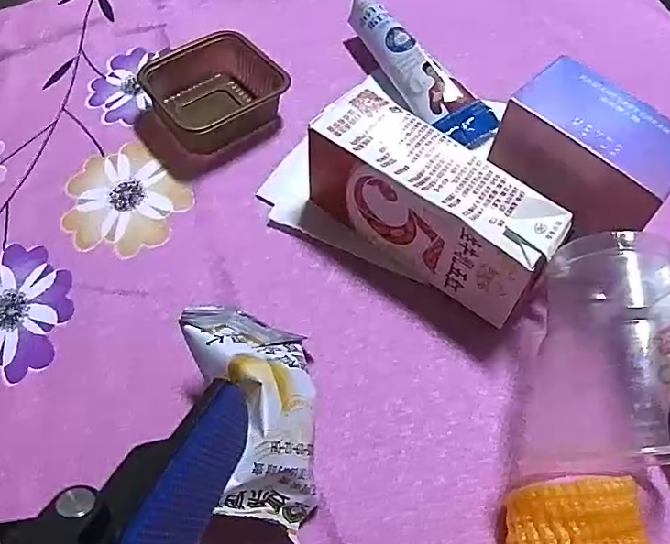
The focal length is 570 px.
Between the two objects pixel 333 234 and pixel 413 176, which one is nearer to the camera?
pixel 413 176

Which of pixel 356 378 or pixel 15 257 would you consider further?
pixel 15 257

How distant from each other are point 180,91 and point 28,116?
104mm

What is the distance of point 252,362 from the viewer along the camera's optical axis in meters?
0.20

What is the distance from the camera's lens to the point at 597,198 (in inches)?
8.41

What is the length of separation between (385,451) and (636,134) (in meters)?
0.17

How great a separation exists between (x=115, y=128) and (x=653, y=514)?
0.34 meters

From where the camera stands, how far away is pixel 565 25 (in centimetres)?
37.3

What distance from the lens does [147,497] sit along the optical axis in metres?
0.08

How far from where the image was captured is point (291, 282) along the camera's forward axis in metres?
0.26

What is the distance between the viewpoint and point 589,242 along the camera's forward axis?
7.74 inches

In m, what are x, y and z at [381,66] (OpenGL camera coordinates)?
(0.025, 0.123, -0.323)

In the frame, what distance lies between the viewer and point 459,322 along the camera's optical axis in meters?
0.25

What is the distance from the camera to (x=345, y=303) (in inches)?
9.93

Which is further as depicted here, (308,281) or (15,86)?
(15,86)

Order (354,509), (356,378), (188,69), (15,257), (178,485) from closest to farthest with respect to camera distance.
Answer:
(178,485) < (354,509) < (356,378) < (15,257) < (188,69)

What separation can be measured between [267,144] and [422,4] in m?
0.17

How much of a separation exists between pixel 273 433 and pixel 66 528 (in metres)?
0.11

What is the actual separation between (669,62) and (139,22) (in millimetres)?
398

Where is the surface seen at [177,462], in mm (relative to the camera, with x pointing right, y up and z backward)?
(-29, -33, -92)

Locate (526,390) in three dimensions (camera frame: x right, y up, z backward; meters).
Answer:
(0.081, -0.052, -0.230)

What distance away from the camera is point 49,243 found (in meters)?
0.26

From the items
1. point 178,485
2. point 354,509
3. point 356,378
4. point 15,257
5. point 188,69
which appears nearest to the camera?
point 178,485
